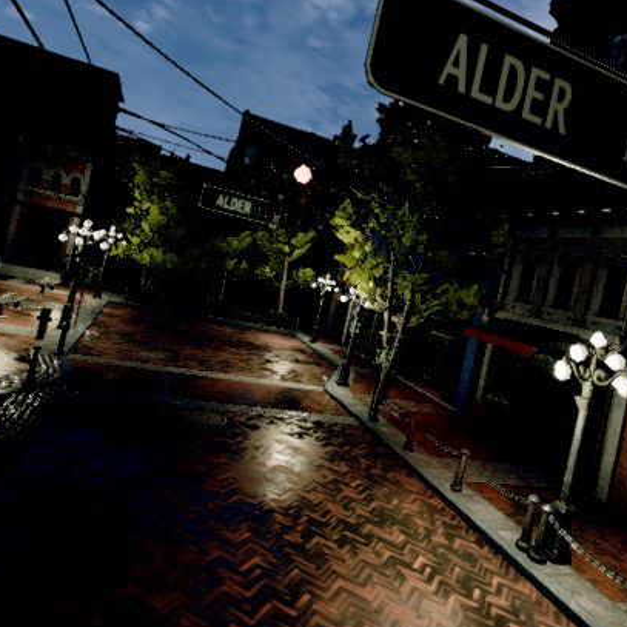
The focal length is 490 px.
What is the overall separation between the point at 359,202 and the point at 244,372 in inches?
652

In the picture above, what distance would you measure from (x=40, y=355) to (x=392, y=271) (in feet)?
33.9

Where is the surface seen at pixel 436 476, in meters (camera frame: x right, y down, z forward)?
(2.63, 3.38, 10.60)

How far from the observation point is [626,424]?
11.1 m

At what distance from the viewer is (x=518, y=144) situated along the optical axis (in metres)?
2.06

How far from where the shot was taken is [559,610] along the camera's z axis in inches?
273

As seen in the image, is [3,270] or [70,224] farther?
[70,224]

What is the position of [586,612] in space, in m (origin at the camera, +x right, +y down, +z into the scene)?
(3.66, 3.95, 6.73)

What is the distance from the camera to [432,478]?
10.4m

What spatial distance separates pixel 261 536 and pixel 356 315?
10425 millimetres

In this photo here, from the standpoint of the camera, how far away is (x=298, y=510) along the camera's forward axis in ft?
27.3

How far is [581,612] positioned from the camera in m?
6.71

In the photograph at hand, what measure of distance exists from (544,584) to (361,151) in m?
12.0

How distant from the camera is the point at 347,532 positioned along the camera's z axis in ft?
26.0

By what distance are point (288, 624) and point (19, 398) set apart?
769cm

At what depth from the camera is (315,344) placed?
25.7 meters

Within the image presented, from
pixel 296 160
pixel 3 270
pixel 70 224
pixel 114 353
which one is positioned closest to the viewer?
pixel 296 160

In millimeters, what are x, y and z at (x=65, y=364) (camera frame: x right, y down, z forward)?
(-6297, 1206, 13328)

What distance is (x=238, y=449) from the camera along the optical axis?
10337 mm

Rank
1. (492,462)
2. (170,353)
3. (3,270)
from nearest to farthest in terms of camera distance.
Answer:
(492,462), (170,353), (3,270)

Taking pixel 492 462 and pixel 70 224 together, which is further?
pixel 70 224

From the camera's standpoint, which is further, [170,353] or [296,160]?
[170,353]

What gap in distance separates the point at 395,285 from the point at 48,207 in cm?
2209
